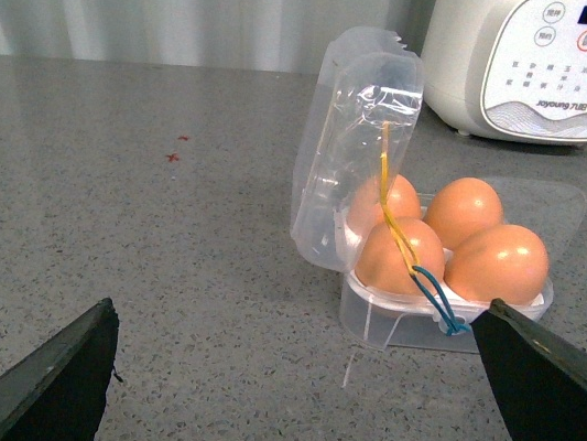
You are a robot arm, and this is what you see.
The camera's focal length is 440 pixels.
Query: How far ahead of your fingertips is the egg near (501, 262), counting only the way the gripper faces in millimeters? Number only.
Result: 88
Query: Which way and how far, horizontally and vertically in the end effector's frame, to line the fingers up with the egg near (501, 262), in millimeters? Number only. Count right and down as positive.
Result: (104, 48)
